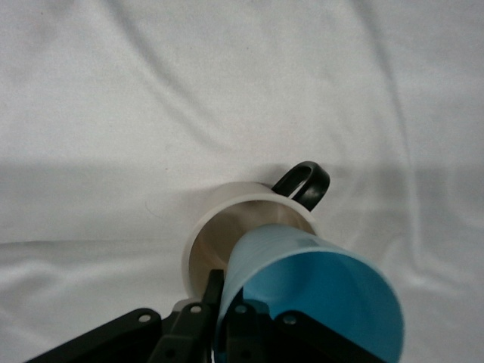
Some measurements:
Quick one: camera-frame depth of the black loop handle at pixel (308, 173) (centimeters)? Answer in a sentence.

Seen from the camera, the black loop handle at pixel (308, 173) lies at a depth of 22.0 cm.

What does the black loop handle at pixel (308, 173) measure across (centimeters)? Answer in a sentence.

In reality, the black loop handle at pixel (308, 173) is 3.1 cm wide.

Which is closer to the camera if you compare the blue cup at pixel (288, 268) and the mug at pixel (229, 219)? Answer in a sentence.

Comparing how far the blue cup at pixel (288, 268) and the mug at pixel (229, 219) are from the camera, the nearer is the blue cup.

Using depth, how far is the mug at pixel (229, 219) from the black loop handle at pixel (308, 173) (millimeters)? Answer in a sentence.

Measured point to point, the mug at pixel (229, 219) and the black loop handle at pixel (308, 173) are 82 mm apart.

